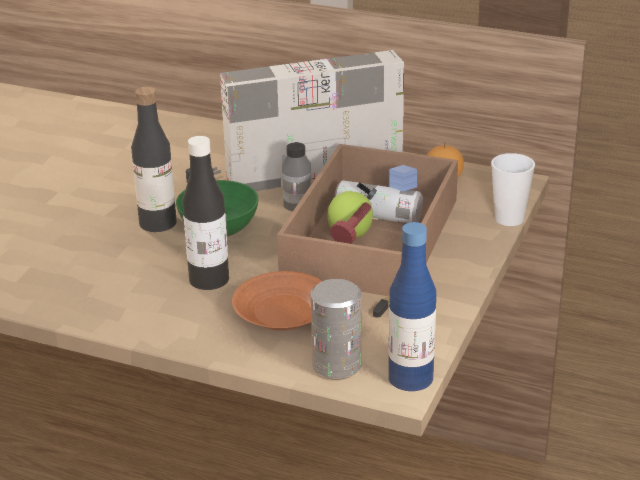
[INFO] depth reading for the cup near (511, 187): 200cm
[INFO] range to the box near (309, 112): 211cm
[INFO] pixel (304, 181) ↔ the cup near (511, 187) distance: 33cm
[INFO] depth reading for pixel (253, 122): 209cm
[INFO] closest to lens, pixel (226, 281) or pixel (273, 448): pixel (226, 281)
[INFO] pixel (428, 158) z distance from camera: 208cm
